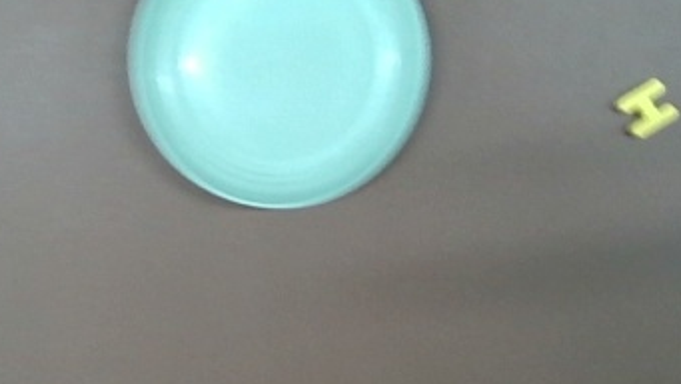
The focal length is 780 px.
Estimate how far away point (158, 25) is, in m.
0.536
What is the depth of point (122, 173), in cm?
57.1
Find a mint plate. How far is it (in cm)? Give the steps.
Position in the image: (280, 57)
Edge pixels: (134, 10), (422, 107)
Apparent size = √((422 − 134)² + (107 − 10)²) = 304 px
True size ≈ 20.7 cm
Distance = focal length × true size / apparent size = 780 × 20.7 / 304 = 53.1 cm
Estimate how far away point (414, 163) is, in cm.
56.3
